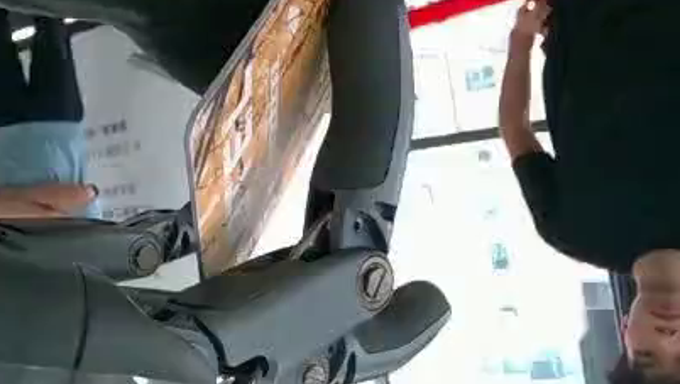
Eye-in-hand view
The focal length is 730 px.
**Estimate, in the real 3D scene, the distance from pixel column 503, row 195 to pixel column 533, row 354. Measure in centimetres. A rough figure will do. Don't use digits.**
eighty centimetres

**what depth is pixel column 513, row 296 at
Measure in centimetres. A rough figure will do. Don't use digits.**
three hundred seventy-seven centimetres

**For this image, is pixel column 449, row 225 less than 900 centimetres away from the camera? Reply YES or NO.**
YES

**What distance is pixel column 70, row 154 from the camera at (centimetres)? A rough figure will do. Don't use digits.**
two hundred sixty-two centimetres

**Straight-line distance, pixel column 29, row 170 to pixel column 513, row 296 (centimetres)? A rough figure will do. Don't use digits.**
two hundred thirty-nine centimetres

**Estimate how far from the lens pixel column 503, row 195 is. Measure in centimetres. A rough figure will do. Don't use digits.**
three hundred seventy-three centimetres

**I'm trying to tell which is farther from the camera, pixel column 29, row 170 or pixel column 533, row 352.**
pixel column 533, row 352

